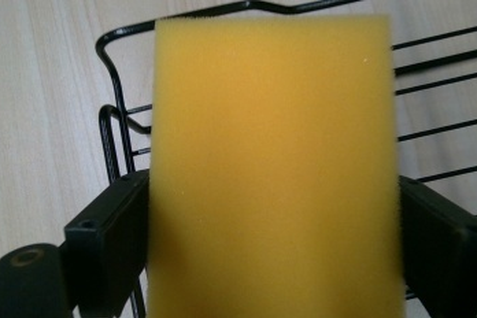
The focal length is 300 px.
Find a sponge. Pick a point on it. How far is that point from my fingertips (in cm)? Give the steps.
Where the fingertips would meet: at (257, 181), depth ~ 11.2 cm
Sponge: at (273, 170), depth ~ 7.4 cm
Ahead = object depth - fingertip depth = 7.4 - 11.2 = -3.8 cm
Right of the fingertips ~ 0.1 cm
Down from the fingertips ~ -0.5 cm
Distance = sqrt(ahead**2 + right**2 + down**2) = sqrt((-3.8)**2 + 0.1**2 + (-0.5)**2) = 3.8 cm
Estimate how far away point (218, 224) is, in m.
0.075
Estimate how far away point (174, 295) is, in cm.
7.6
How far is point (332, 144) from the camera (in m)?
0.073
